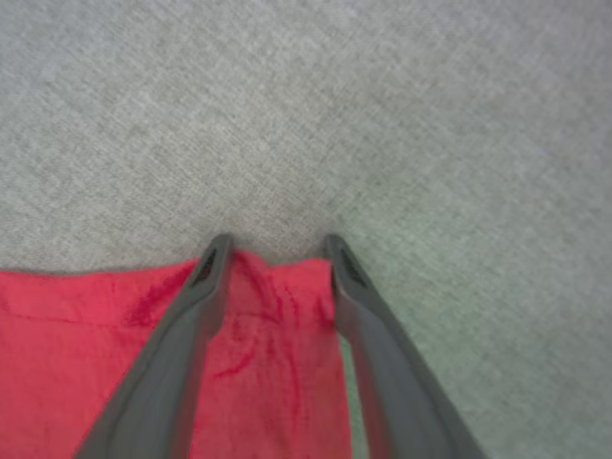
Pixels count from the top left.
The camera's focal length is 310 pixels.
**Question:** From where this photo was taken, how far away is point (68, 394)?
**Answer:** 3.9 in

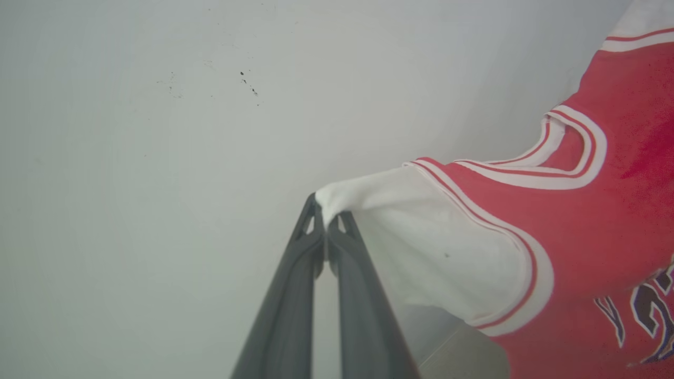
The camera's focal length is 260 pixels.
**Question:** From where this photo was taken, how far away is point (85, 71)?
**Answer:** 10.9 in

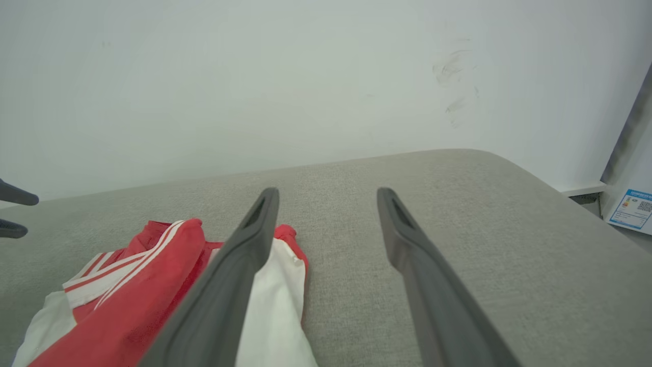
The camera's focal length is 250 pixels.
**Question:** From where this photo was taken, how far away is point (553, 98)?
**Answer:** 23.5 in

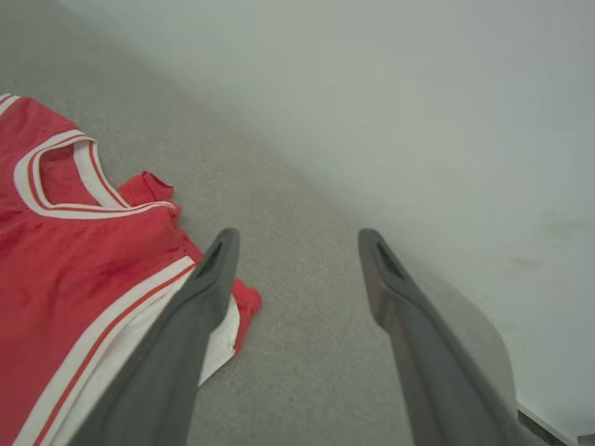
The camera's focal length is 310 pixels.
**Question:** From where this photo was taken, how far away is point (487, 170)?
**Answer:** 19.6 in

